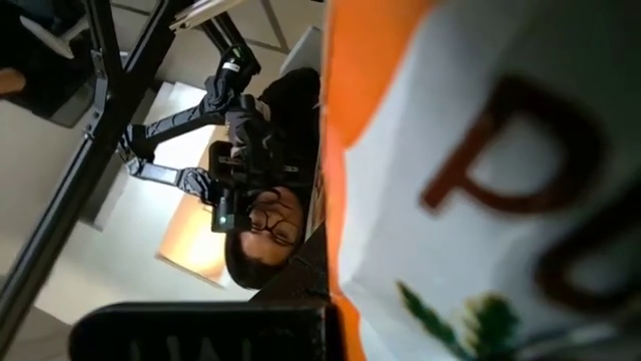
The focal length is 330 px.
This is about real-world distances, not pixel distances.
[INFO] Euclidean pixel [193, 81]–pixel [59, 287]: 2.30 m
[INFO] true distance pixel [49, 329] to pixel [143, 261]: 0.92 m
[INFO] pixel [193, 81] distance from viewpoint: 3.18 m
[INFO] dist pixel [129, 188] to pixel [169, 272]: 0.89 m
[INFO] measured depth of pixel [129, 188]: 3.06 m
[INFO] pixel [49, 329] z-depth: 2.75 m
